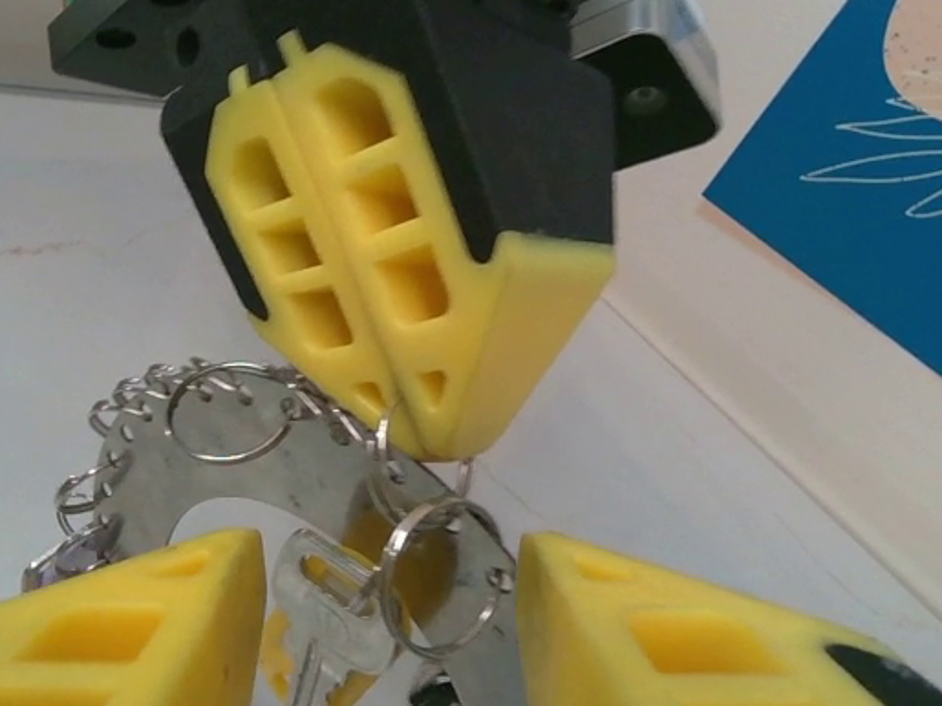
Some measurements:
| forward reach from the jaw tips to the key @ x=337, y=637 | 11 mm |
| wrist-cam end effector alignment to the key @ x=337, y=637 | left by 8 mm, down by 28 mm |
